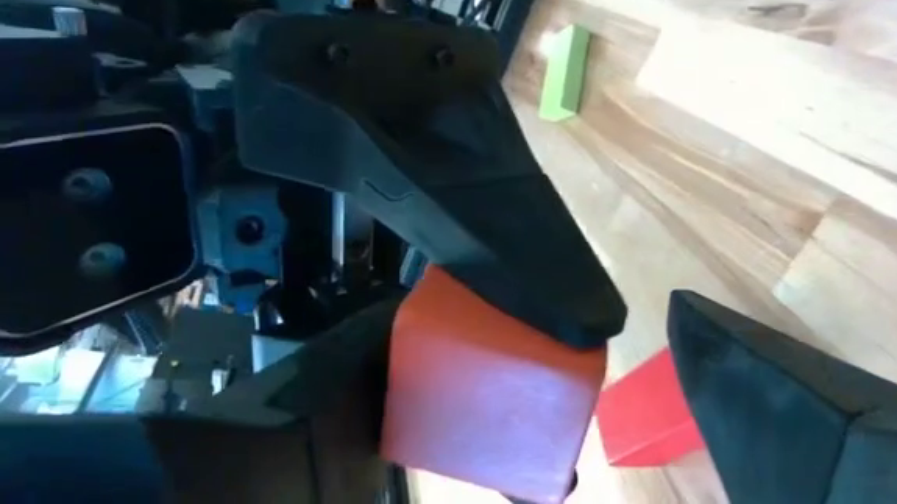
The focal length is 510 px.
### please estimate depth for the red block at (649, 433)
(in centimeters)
18.9

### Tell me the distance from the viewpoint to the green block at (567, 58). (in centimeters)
34.1

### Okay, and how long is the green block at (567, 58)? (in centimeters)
6.4

